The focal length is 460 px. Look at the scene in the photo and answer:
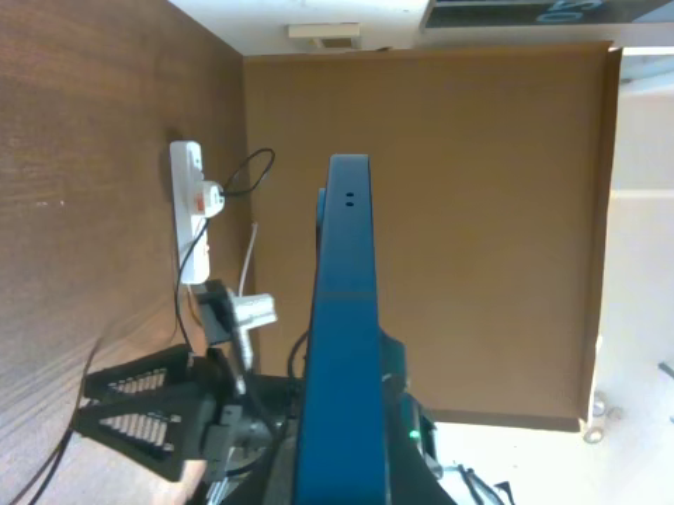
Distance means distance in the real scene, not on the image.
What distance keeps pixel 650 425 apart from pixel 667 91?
6.289 feet

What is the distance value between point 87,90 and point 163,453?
0.359 m

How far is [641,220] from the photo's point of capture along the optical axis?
243.7cm

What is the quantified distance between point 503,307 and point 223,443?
2.713 ft

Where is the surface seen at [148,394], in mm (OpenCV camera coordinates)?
(-131, 99, 320)

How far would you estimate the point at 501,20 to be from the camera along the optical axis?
3.045ft

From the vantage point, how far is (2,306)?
35.3 centimetres

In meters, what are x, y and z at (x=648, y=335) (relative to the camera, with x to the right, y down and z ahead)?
(1.801, 0.484, 2.558)

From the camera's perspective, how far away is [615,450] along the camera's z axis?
8.943 feet

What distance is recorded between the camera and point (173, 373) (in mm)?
363

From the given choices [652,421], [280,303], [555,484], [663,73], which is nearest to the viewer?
[280,303]

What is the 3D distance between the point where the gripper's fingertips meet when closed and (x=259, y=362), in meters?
1.076

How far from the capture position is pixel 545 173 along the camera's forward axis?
958mm

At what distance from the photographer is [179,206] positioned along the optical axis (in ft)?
2.149

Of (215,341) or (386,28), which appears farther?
(386,28)

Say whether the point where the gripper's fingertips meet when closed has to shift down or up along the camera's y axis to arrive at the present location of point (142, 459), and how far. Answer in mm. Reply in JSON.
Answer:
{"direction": "down", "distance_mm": 108}

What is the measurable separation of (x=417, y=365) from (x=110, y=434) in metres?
0.833

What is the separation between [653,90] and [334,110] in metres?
1.601

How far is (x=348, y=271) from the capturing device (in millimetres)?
104

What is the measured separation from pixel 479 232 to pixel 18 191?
0.840 meters

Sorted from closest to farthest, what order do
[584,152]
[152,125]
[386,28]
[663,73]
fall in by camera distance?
[152,125] → [386,28] → [584,152] → [663,73]

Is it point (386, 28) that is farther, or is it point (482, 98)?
point (482, 98)

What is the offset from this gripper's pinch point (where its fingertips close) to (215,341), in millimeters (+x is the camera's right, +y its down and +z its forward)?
(-90, 31, 240)

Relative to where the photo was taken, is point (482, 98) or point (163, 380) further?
point (482, 98)

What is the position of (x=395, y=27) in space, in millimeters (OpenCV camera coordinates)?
(108, -417, 838)

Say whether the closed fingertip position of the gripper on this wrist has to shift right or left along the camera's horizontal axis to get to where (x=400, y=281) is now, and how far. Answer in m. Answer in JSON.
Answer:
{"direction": "right", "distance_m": 0.143}

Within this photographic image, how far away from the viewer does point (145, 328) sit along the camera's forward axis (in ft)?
1.872
